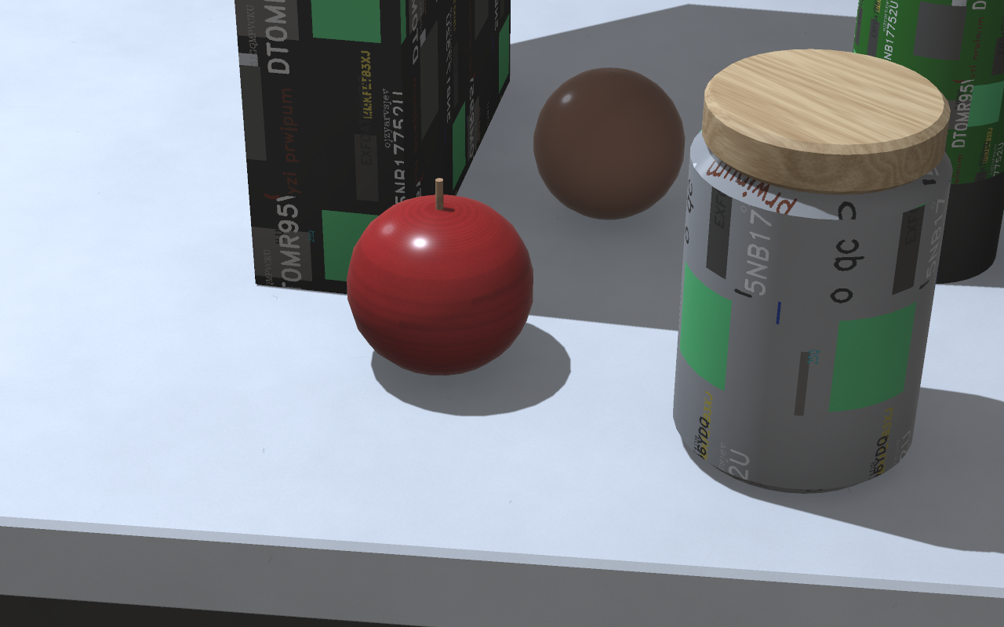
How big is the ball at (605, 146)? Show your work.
Physical size ≈ 5.5 cm
Opposite edges: (555, 197), (662, 90)
Size in pixels = √((662 − 555)² + (197 − 90)²) = 151 px
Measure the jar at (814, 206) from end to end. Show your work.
Physical size ≈ 13.0 cm
Opposite edges: (774, 490), (837, 51)
Size in pixels = √((837 − 774)² + (490 − 51)²) = 443 px
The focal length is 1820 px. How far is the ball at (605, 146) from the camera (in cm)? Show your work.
Distance from the camera = focal length × physical size / size in pixels = 1820 × 5.5 / 151 = 66.3 cm
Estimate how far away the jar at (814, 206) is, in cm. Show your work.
Distance from the camera = focal length × physical size / size in pixels = 1820 × 13.0 / 443 = 53.4 cm
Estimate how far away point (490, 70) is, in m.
0.750
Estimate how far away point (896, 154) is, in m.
0.486
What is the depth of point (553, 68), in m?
0.813
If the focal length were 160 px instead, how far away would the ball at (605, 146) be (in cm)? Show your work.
Distance from the camera = focal length × physical size / size in pixels = 160 × 5.5 / 151 = 5.8 cm
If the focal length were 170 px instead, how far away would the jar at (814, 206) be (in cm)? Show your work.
Distance from the camera = focal length × physical size / size in pixels = 170 × 13.0 / 443 = 5.0 cm
